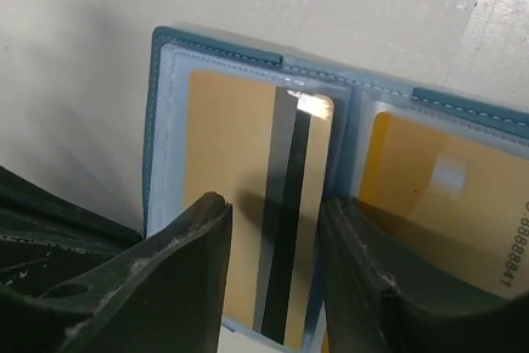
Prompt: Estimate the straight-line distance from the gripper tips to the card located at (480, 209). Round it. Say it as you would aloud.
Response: Six centimetres.

